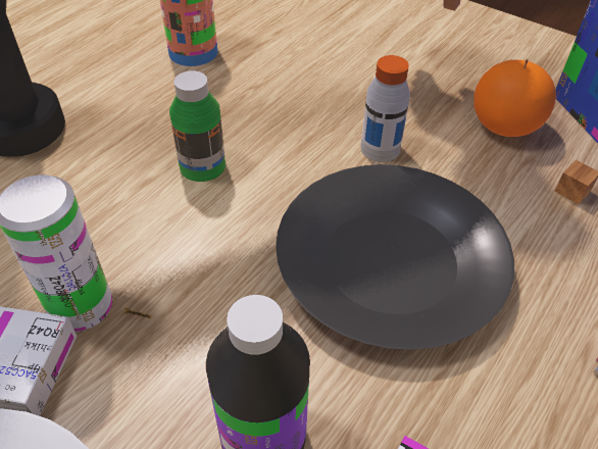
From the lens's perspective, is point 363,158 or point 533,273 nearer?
point 533,273

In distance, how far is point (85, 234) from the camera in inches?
17.58

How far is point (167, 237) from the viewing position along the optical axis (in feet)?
1.873

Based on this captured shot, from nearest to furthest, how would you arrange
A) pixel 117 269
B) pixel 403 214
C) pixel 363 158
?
pixel 117 269, pixel 403 214, pixel 363 158

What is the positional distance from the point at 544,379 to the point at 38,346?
1.278 ft

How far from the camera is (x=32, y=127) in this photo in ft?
2.042

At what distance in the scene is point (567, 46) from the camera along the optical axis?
79.3 centimetres

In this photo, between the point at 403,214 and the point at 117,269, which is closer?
the point at 117,269

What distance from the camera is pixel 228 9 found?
84.3 centimetres

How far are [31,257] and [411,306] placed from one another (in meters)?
0.301

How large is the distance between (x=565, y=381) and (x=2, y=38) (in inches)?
22.65

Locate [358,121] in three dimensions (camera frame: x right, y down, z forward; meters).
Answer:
(0.067, -0.115, 0.686)

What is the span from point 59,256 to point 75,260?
0.048 ft

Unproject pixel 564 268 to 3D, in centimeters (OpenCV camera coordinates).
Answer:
(23.9, 4.0, 55.3)

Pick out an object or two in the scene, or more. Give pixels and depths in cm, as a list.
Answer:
- bottle (197, 128): 56.8 cm
- box (14, 357): 45.2 cm
- plate (395, 256): 55.4 cm
- cube (577, 182): 59.3 cm

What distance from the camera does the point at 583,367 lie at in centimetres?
48.8

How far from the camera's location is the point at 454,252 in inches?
21.98

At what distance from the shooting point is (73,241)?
433 millimetres
